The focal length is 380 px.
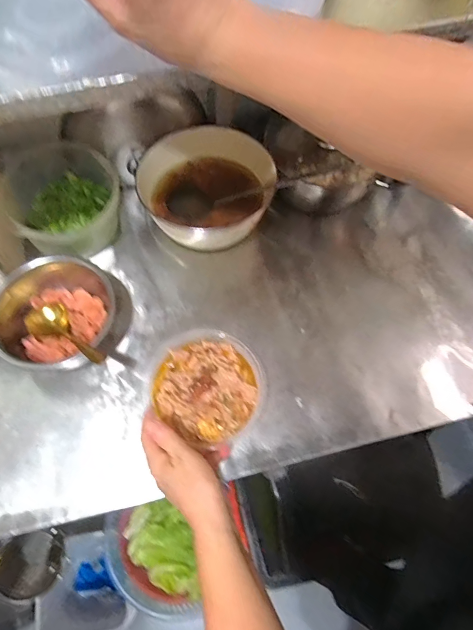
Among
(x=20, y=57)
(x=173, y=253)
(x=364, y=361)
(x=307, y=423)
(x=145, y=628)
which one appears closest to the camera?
(x=20, y=57)

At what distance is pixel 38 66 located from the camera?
0.39 m

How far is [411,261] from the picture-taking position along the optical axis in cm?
62.1

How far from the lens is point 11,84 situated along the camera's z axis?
15.67 inches

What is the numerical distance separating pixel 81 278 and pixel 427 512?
2.129 feet

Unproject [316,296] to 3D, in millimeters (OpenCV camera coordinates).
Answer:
(116, -24, 584)

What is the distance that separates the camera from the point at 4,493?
0.43 m

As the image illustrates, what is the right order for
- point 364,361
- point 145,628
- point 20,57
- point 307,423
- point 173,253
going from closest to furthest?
point 20,57 < point 307,423 < point 364,361 < point 173,253 < point 145,628

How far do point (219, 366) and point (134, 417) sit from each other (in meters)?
0.14

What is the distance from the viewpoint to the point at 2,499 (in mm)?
429

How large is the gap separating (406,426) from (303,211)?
365 millimetres

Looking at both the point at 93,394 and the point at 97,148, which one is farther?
the point at 97,148

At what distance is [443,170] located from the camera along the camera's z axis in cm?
28.5

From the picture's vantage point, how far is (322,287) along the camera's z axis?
23.23 inches

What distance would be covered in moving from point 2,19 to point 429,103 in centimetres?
40.6

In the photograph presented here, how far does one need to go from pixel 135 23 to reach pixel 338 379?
43.6cm

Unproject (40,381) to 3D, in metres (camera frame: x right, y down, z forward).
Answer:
(-0.270, 0.093, 0.492)

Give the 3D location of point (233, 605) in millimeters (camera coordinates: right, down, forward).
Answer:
(-2, 236, 284)

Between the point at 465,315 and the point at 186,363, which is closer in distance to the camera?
the point at 186,363

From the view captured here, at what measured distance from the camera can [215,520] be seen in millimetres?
322

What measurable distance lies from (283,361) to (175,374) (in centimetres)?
16.1

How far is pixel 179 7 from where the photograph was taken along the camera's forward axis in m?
0.26
